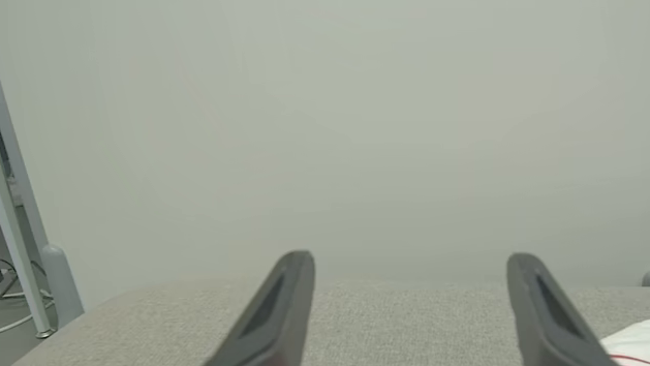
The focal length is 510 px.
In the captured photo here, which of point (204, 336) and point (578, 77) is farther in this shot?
point (578, 77)

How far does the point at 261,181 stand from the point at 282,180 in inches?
1.24

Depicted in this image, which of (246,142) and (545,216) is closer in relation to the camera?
(545,216)

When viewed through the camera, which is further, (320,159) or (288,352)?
(320,159)

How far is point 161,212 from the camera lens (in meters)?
0.834

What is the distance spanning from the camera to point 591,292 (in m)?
0.392

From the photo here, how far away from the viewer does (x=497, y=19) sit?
1.962 feet

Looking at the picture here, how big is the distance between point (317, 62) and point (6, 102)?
489mm

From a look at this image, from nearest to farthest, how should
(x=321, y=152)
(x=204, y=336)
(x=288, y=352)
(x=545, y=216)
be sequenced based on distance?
1. (x=288, y=352)
2. (x=204, y=336)
3. (x=545, y=216)
4. (x=321, y=152)

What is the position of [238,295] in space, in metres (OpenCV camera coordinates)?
(-0.076, 0.101, 0.466)

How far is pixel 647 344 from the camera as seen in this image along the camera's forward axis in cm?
24.6

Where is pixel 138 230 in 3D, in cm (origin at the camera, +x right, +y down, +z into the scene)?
(-28.7, 7.7, 86.0)

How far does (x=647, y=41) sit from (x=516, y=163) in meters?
0.211

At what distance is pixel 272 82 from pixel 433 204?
0.888 ft

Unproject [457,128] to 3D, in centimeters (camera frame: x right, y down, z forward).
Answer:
(17.3, -7.2, 65.2)

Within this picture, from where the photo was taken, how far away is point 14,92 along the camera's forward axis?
2.764 ft

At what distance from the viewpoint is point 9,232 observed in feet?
3.516

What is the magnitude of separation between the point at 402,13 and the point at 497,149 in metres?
0.206

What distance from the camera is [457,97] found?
641mm

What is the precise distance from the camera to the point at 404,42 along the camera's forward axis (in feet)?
2.104

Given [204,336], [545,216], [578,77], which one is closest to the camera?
[204,336]

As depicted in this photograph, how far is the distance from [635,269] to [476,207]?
9.47 inches

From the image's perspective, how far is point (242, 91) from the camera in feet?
2.394
